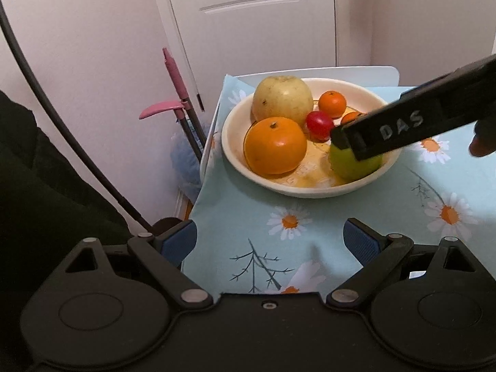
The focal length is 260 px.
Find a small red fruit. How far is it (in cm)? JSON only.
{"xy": [319, 124], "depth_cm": 27.7}
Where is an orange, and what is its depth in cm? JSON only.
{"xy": [276, 144], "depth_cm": 23.6}
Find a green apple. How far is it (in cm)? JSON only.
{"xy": [344, 164], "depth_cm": 22.6}
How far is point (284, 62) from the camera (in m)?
1.220
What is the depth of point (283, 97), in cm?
27.3
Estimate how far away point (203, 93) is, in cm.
134.7
